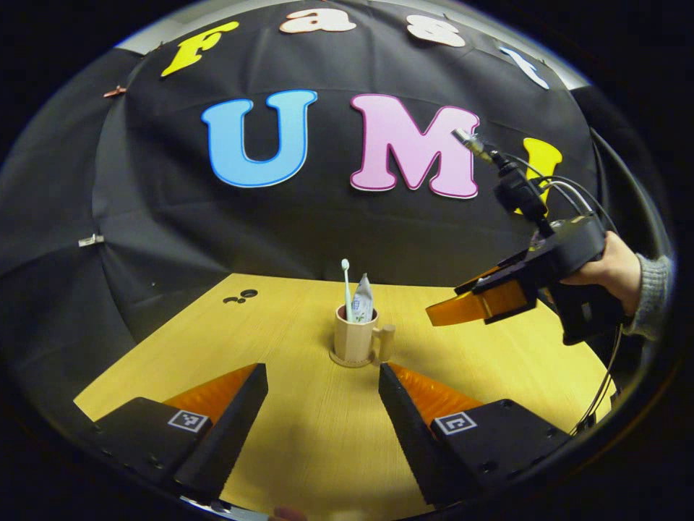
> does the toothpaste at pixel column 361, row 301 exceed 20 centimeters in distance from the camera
Yes.
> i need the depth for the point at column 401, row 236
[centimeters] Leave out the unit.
64.2
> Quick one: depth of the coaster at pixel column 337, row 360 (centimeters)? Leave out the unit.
39.1
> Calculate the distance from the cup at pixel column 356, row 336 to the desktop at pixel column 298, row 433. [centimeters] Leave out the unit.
20.3
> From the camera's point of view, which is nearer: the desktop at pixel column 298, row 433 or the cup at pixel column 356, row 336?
desktop
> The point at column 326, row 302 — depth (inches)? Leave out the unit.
24.1
